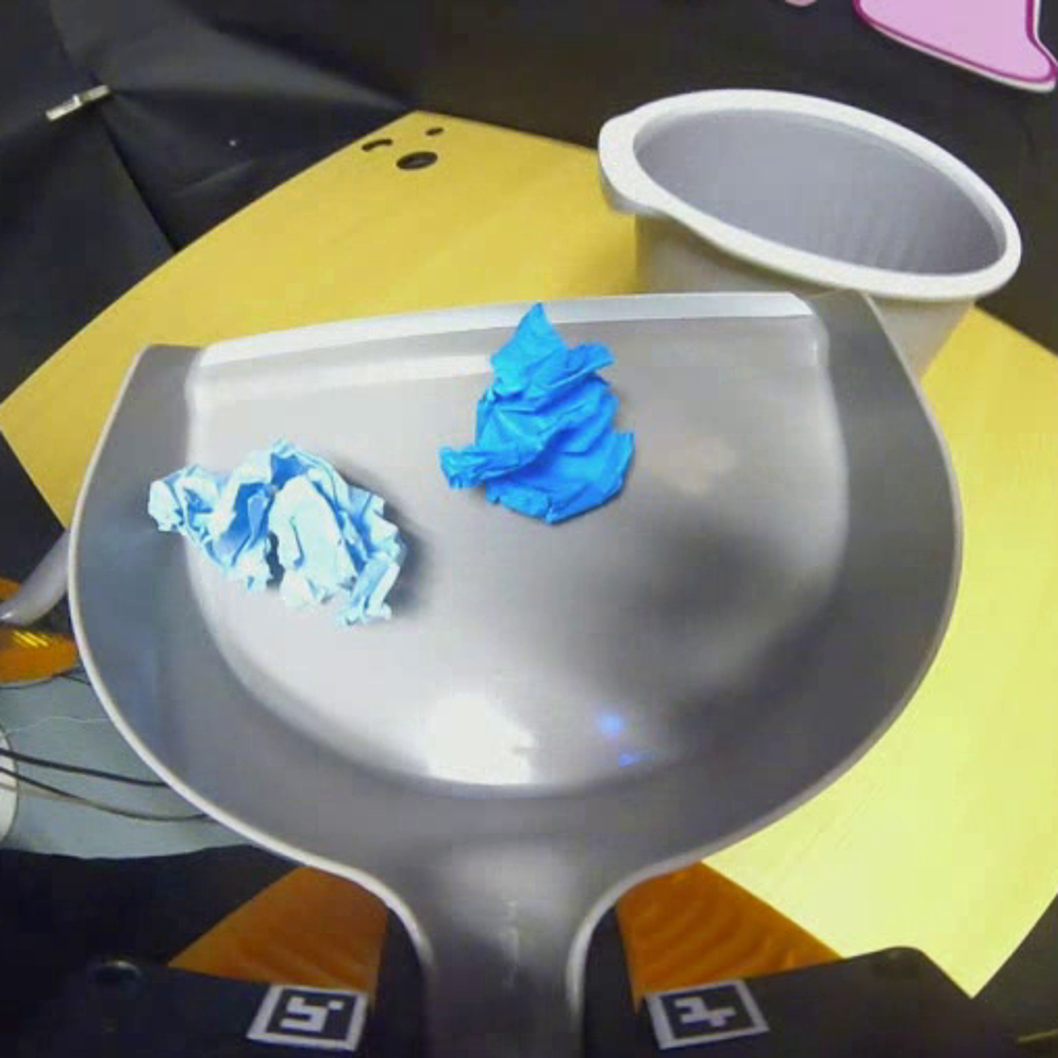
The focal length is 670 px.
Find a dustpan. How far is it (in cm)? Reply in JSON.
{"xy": [517, 602], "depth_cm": 16.3}
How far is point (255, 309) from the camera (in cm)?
55.4
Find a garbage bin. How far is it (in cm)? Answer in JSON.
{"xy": [811, 203], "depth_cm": 32.4}
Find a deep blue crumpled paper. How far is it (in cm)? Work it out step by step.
Position in the image: (544, 421)
Opposite edges: (486, 390), (627, 466)
Apparent size = sqrt((627 - 486)^2 + (466 - 390)^2) = 160 px
Real size: about 4.3 cm
Distance from the camera = focal length * real size / apparent size = 670 * 4.3 / 160 = 18.0 cm
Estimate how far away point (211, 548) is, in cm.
16.6
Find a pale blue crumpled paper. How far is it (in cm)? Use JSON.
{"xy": [282, 527], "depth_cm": 16.7}
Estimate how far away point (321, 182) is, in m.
0.638
